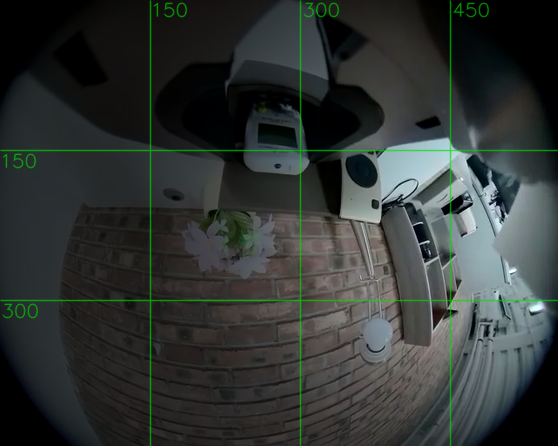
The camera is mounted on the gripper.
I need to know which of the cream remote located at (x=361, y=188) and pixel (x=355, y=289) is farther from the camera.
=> pixel (x=355, y=289)
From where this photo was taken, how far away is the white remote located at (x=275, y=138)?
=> 91 mm
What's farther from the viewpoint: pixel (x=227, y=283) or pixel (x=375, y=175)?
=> pixel (x=227, y=283)
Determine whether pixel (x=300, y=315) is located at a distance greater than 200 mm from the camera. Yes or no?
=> yes
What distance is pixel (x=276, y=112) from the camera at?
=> 96 mm
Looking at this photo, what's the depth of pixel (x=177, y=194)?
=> 300 mm
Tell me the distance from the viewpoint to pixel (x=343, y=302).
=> 353 mm
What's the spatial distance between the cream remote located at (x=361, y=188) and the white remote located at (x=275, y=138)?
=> 82 mm
